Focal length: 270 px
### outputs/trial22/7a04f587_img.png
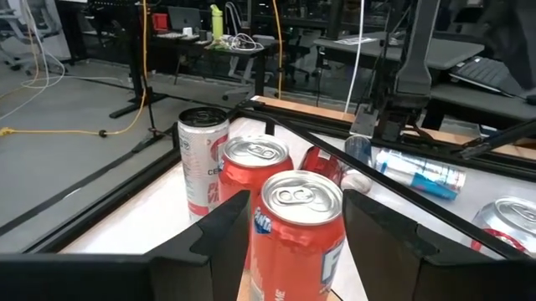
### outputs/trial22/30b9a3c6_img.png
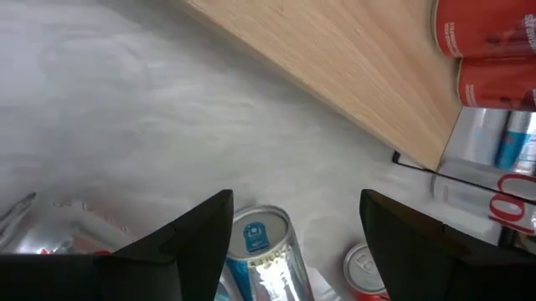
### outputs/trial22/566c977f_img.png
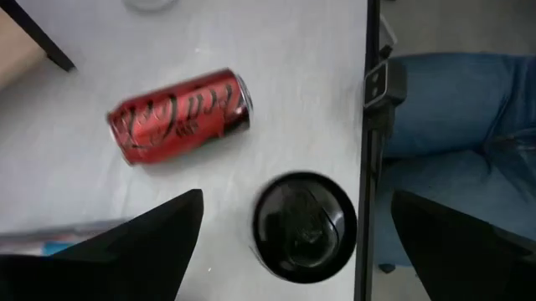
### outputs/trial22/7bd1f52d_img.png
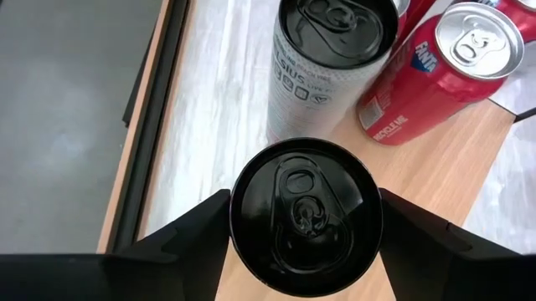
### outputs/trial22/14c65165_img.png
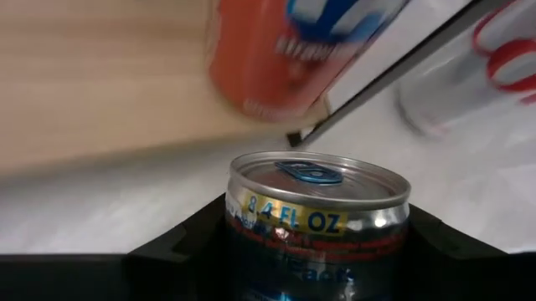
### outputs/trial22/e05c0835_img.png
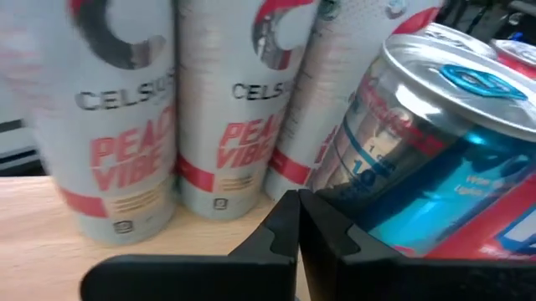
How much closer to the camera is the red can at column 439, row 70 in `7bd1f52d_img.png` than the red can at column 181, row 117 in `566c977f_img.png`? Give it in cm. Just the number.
6.0

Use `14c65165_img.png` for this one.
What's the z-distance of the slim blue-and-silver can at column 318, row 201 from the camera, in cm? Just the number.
5.9

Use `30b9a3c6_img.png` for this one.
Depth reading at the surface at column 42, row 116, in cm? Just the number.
12.8

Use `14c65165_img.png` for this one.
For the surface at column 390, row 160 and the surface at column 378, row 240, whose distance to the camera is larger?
surface at column 390, row 160

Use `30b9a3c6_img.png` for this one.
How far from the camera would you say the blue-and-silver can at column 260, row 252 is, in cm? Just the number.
17.1

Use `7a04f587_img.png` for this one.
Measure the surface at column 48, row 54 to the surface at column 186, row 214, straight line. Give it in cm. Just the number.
451.9

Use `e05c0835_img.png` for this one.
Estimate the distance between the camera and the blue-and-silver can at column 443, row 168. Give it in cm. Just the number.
8.8

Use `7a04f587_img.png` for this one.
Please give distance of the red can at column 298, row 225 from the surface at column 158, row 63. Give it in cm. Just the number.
393.6

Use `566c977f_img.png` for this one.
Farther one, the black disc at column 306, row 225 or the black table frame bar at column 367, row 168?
black table frame bar

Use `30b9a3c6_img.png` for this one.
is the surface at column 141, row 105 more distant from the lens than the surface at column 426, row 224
yes

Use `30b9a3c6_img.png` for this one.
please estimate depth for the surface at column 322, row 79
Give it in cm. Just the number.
15.5

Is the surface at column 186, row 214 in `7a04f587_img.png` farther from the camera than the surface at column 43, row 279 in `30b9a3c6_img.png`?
yes

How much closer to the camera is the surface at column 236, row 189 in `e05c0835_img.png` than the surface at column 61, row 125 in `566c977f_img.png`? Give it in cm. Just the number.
11.8

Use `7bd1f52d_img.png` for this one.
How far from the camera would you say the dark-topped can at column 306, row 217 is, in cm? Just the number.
9.3

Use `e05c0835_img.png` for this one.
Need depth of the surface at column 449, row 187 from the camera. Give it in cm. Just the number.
9.2

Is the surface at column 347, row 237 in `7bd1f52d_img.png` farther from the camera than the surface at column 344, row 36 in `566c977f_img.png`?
no

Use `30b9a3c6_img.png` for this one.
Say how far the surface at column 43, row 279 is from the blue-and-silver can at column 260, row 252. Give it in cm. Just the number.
14.5

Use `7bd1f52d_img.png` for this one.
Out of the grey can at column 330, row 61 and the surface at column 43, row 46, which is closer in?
grey can at column 330, row 61

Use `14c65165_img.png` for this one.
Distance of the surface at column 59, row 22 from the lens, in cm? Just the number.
12.0

